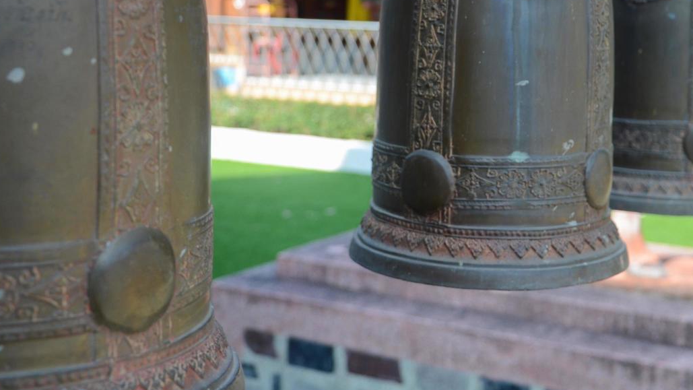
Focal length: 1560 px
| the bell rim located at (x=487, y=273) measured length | 0.3 m |
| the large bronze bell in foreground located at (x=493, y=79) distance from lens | 2.0 m |
